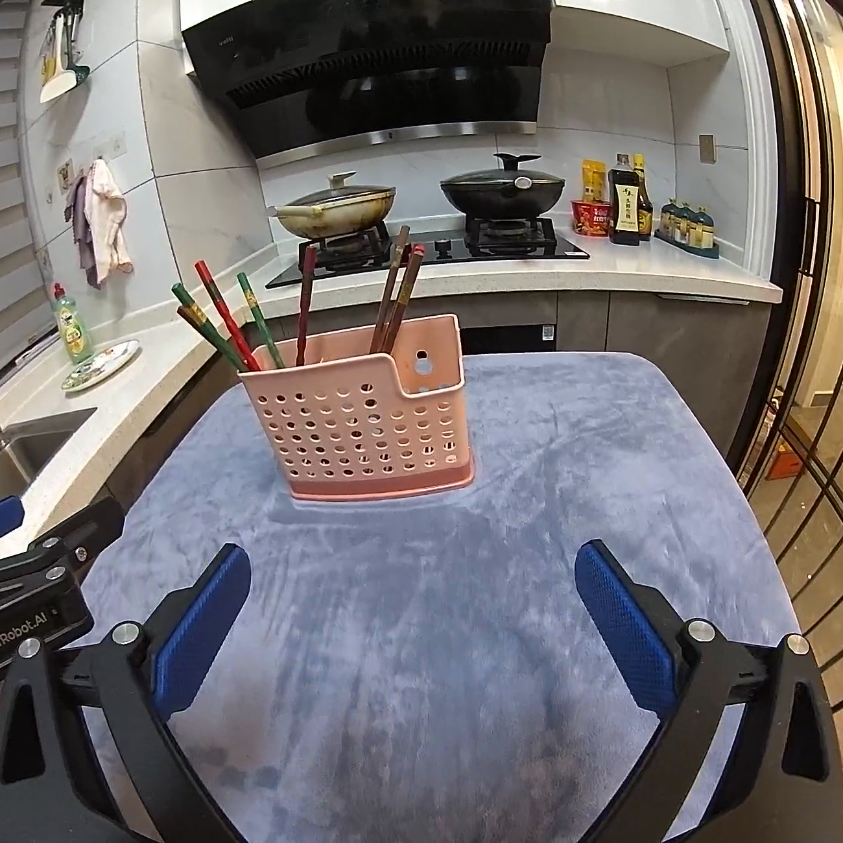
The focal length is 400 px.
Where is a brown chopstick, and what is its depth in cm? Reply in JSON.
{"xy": [419, 249], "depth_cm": 26.4}
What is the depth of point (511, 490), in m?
0.359
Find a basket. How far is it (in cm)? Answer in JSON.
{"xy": [354, 425], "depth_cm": 33.2}
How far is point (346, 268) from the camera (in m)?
0.892
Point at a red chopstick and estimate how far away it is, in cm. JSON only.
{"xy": [246, 358], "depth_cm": 31.7}
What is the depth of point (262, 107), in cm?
81.5
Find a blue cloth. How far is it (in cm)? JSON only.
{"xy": [412, 674], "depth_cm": 23.7}
